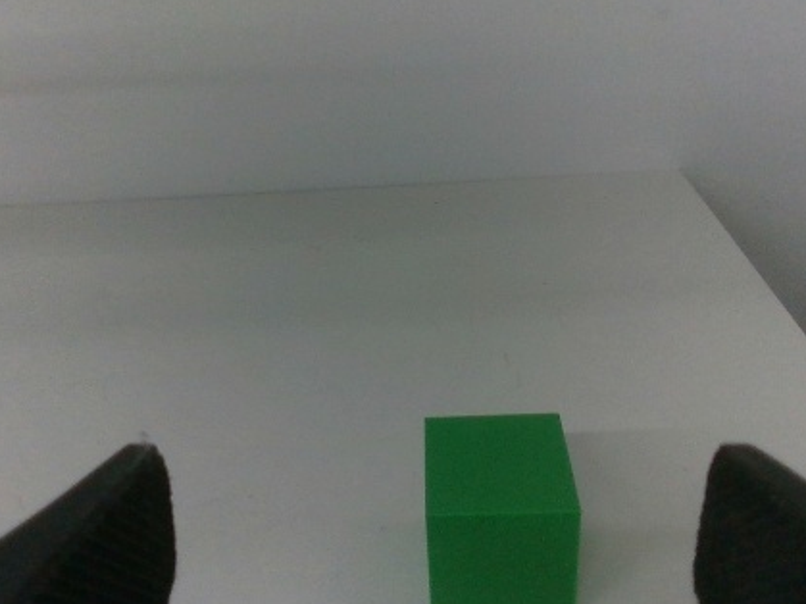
The fingertips would draw level with the green cube after a forward move of 15.3 centimetres.
Relative to the end effector, the green cube falls on the right.
